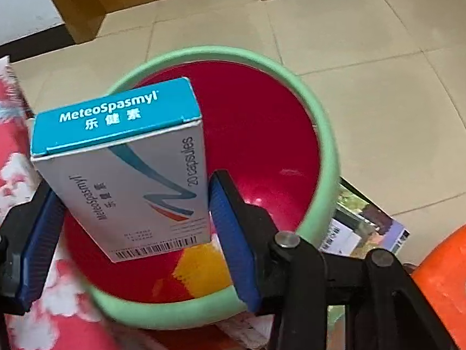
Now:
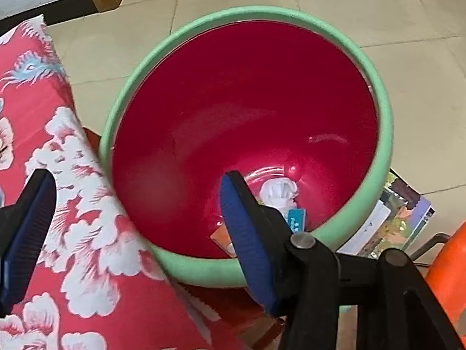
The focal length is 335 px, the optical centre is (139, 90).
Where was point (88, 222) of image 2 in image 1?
hidden
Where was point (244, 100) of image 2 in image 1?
hidden
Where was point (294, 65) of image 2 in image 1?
[246, 103]
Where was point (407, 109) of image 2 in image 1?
[385, 127]
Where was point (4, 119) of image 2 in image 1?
out of view
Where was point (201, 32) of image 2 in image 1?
[150, 75]
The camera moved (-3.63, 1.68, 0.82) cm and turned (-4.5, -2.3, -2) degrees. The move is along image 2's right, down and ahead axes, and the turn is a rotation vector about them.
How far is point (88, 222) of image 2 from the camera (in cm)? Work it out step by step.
In image 1: hidden, so can't triangulate
Depth ~ 20.4 cm
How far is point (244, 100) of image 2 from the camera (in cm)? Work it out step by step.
In image 1: hidden, so can't triangulate
Depth ~ 37.0 cm
